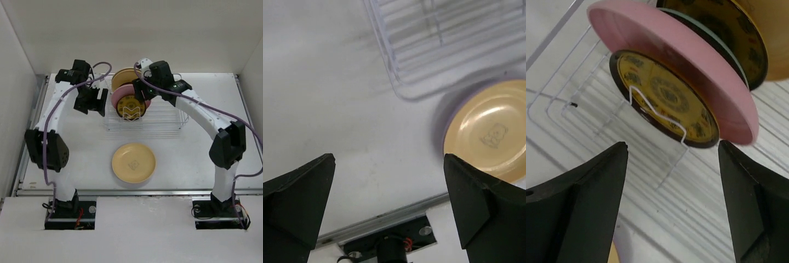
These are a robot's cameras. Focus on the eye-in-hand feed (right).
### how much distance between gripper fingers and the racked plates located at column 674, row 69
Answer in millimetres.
93 millimetres away.

